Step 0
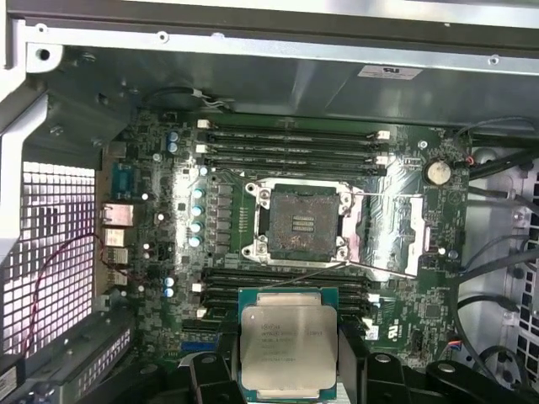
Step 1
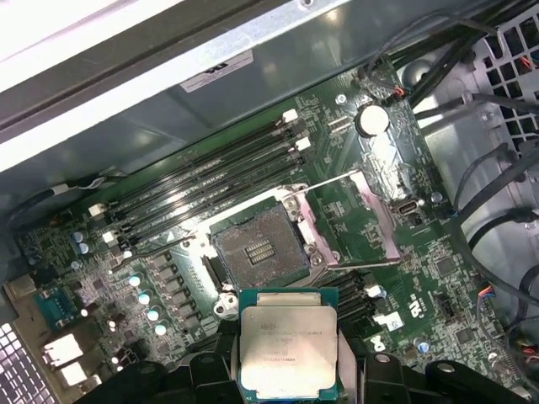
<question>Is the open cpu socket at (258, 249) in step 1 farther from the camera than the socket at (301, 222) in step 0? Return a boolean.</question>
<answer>false</answer>
